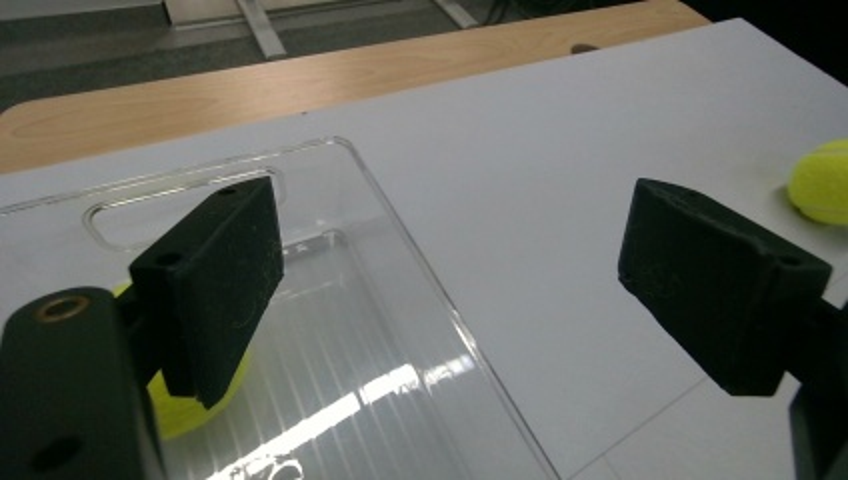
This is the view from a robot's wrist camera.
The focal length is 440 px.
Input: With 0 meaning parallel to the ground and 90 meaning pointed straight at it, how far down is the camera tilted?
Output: about 53 degrees
